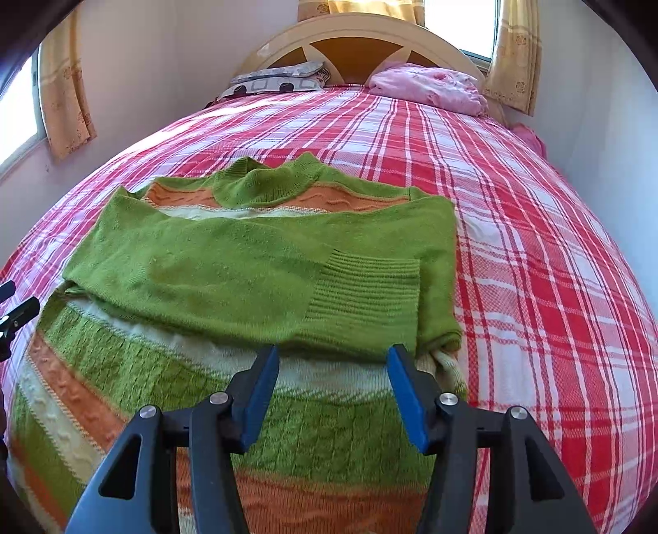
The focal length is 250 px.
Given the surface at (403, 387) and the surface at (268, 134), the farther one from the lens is the surface at (268, 134).
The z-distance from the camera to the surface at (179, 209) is 24.7 cm.
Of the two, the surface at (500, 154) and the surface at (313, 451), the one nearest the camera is the surface at (313, 451).
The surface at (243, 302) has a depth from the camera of 14.3 cm.
